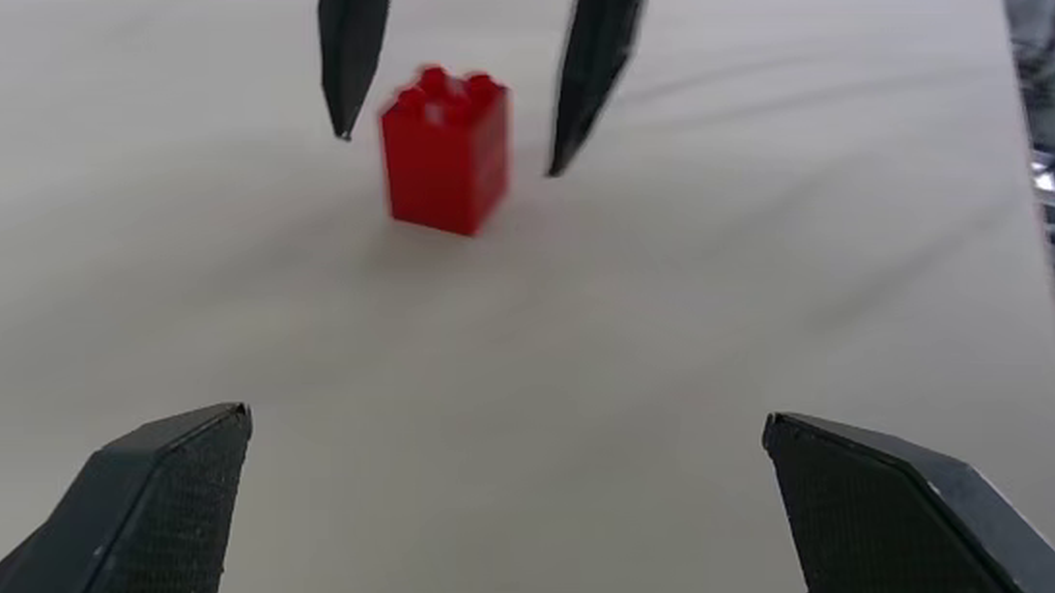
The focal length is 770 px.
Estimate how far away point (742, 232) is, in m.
0.257
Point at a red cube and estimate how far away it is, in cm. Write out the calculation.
Pixel: (445, 124)
Opposite edges: (444, 72), (444, 228)
Size in pixels = 228 − 72 = 156 px
Physical size ≈ 5.3 cm
Depth = focal length × physical size ÷ size in pixels = 770 × 5.3 ÷ 156 = 26.2 cm
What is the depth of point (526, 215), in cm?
27.3
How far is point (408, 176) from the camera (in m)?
0.267
